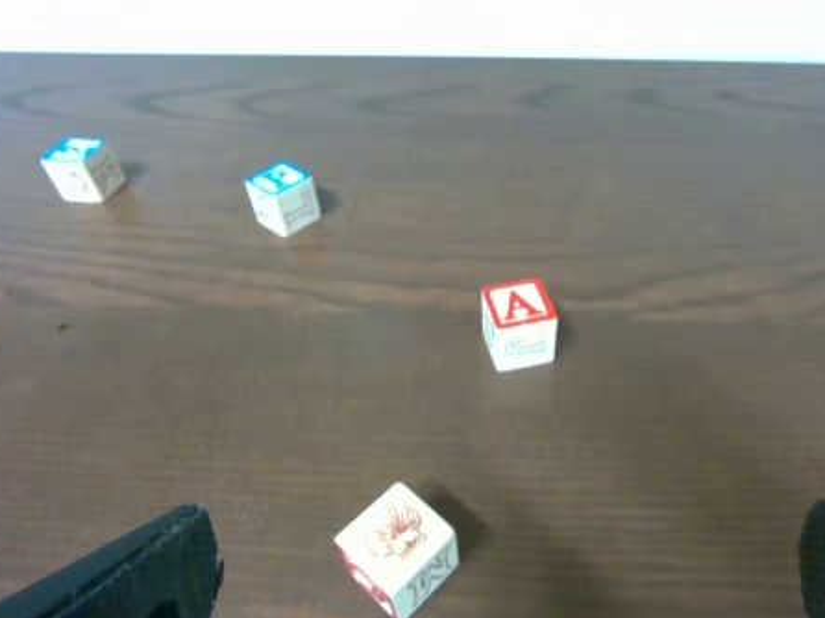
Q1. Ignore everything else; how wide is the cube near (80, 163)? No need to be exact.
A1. 0.04 meters

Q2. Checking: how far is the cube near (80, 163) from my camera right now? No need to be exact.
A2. 0.38 meters

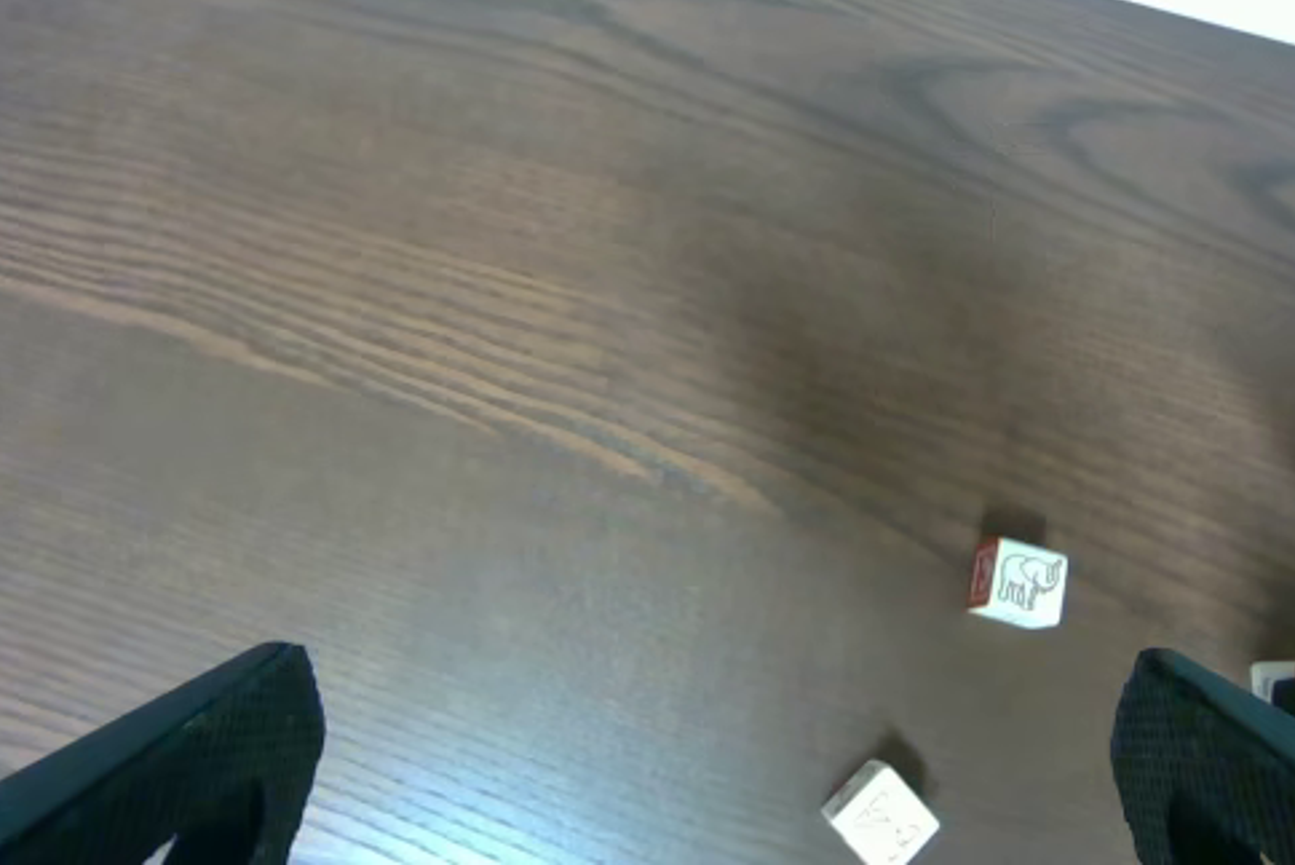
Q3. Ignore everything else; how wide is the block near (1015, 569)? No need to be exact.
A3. 0.04 meters

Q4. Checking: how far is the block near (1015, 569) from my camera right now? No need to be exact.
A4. 0.36 meters

